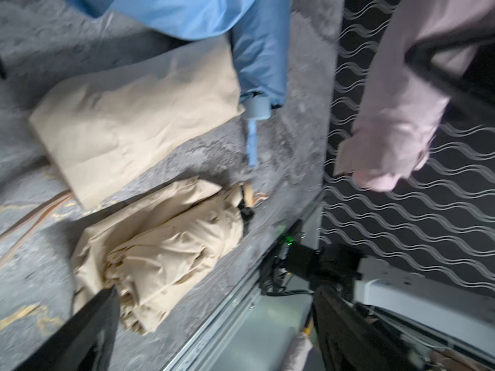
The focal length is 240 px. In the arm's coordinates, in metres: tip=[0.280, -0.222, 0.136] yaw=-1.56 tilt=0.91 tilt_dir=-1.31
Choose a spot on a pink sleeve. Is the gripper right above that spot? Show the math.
Pink sleeve: pixel (448, 0)
Where the gripper would land: (81, 211)
Offset right in the picture ≈ 0.167 m
Offset up in the picture ≈ 0.130 m
Picture right, in the arm's axes = (cos(yaw), sin(yaw)) = (cos(-1.56), sin(-1.56)) = (0.011, -1.000)
Picture up, in the arm's axes = (-sin(yaw), cos(yaw)) = (1.000, 0.011)
Move = offset right × picture right + offset up × picture up = 0.167 × (0.011, -1.000) + 0.130 × (1.000, 0.011) = (0.132, -0.166) m
New position = tip + move = (0.280, -0.222) + (0.132, -0.166) = (0.412, -0.388) m
Distance to move = √(0.132² + (-0.166)²) = 0.212 m
Lined up (within 0.02 m)? 0.212 ≥ 0.02, so no
